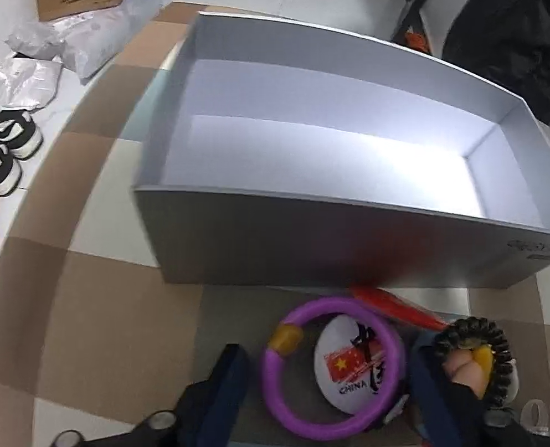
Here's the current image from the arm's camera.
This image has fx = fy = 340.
Input: Pixel 266,279 is how far from pixel 173,335?
(1) 6.2 centimeters (2) 4.2 centimeters
Output: 2
Input: I'd like to know which is nearer the camera: pixel 129,95 or pixel 202,371.
(1) pixel 202,371 (2) pixel 129,95
Output: 1
Input: Estimate the true distance between pixel 219,118 and pixel 129,95.
(1) 12.6 centimeters (2) 5.8 centimeters
Output: 2
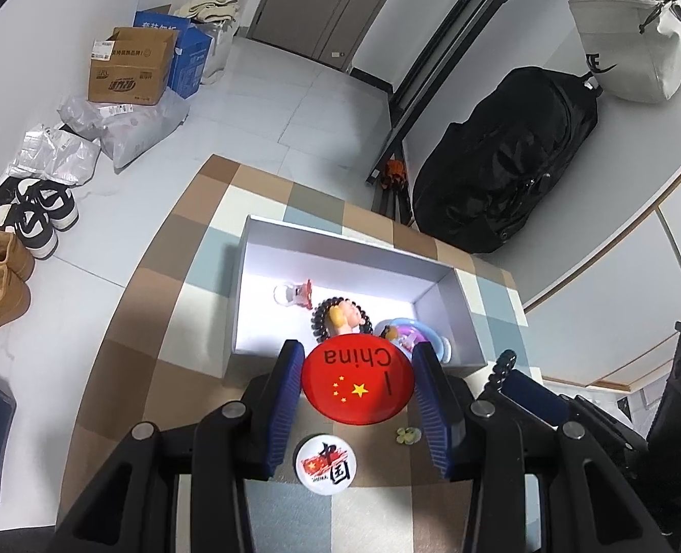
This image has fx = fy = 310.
Input: Pixel 401,204 is how far from pixel 435,526?
(1) 107.8 centimeters (2) 207.9 centimeters
Output: 1
Input: I'd like to know which is nearer the camera: pixel 360,34 or pixel 401,204.
(1) pixel 360,34 (2) pixel 401,204
Output: 2
Input: Estimate the true distance between pixel 580,191 and pixel 124,351.
(1) 187.2 centimeters (2) 65.3 centimeters (3) 110.5 centimeters (4) 38.5 centimeters
Output: 2
